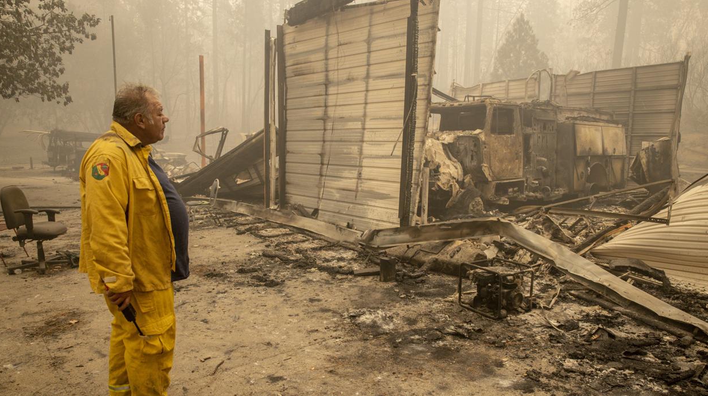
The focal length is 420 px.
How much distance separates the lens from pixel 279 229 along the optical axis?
799 cm

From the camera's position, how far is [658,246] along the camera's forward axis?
490cm

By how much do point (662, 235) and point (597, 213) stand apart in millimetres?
768

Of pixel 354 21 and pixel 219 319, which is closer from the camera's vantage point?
pixel 219 319

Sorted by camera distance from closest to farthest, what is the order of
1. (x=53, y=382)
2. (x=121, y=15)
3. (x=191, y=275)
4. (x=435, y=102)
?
1. (x=53, y=382)
2. (x=191, y=275)
3. (x=435, y=102)
4. (x=121, y=15)

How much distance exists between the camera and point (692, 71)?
2680cm

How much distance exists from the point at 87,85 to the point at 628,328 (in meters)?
37.8

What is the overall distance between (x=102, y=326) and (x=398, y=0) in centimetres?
564

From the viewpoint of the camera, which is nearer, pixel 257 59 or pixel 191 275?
pixel 191 275

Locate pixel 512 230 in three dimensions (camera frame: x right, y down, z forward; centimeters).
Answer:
(182, 38, 480)

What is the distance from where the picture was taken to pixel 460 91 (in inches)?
666

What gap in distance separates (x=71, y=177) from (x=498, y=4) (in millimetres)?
44534

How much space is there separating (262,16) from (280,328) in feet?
135

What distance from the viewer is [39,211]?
207 inches

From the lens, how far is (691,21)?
3736 cm

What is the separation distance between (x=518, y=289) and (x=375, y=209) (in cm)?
299

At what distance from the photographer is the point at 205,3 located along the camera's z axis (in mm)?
51311

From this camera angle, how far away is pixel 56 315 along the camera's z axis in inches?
154

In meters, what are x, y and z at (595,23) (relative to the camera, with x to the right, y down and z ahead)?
(24.25, -17.57, 42.07)

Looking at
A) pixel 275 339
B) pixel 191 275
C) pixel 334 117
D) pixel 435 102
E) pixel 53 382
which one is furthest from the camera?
pixel 435 102

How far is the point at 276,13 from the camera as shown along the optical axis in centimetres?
4079

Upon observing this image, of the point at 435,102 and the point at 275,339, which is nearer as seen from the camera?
the point at 275,339

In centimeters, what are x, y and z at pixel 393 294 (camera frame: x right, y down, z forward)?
(42, 104, 451)
